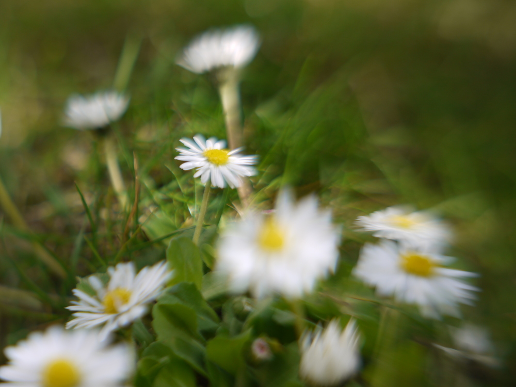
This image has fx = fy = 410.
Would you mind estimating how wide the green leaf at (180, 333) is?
1.1 centimetres.
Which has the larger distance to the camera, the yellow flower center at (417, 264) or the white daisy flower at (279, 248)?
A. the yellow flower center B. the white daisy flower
A. the yellow flower center
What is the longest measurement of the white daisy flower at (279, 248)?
1.9 centimetres.
